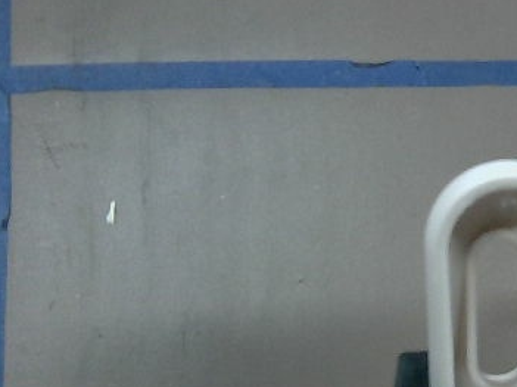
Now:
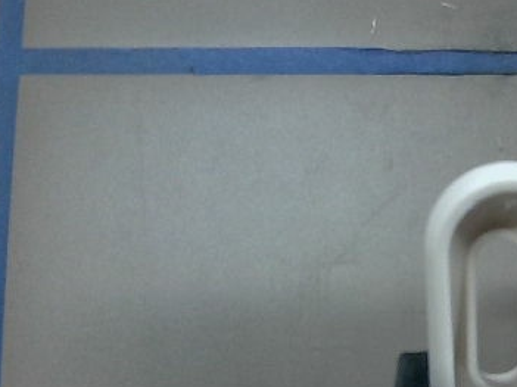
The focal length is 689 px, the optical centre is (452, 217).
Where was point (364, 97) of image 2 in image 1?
out of view
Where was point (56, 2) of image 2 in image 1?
out of view
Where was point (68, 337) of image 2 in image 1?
out of view
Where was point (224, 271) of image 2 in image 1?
out of view
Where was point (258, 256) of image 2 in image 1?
out of view
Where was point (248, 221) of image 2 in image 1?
out of view
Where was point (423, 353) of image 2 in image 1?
on the gripper
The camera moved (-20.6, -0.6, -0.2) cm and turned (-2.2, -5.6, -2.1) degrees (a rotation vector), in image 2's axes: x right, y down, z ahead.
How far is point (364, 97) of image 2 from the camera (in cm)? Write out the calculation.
Match in image 1: out of view, so can't triangulate
Estimated depth: about 24.9 cm
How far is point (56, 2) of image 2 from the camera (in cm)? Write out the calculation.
Match in image 1: out of view, so can't triangulate
Estimated depth: about 25.2 cm
